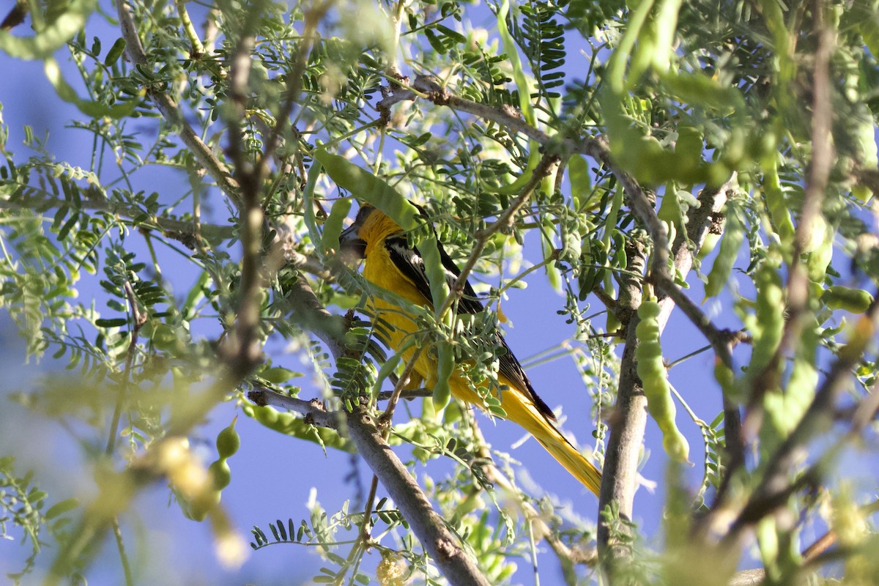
Give me the depth of the bird at (416, 290). Roughly is fine.
Answer: Looking through the camera, the bird at (416, 290) is about 26 in away.
Give me the depth of the point at (63, 2). Roughly is fine.
Answer: The range from the camera to the point at (63, 2) is 14 in.
The point at (367, 411) is how far from the camera? Roughly is fine.
Answer: Measured from the camera, the point at (367, 411) is 19 in away.
Please verify whether the lens is less than 9.7 in from the point at (624, 148). True or false?
Answer: False
Quick sanity check: the point at (29, 446) more than 20 in out from the camera? True or false?
Answer: False
Report the point-to-point distance between the bird at (416, 290) and the point at (367, 411). Roughly is fine.
Answer: A string stretched from the bird at (416, 290) to the point at (367, 411) would measure 7 in.
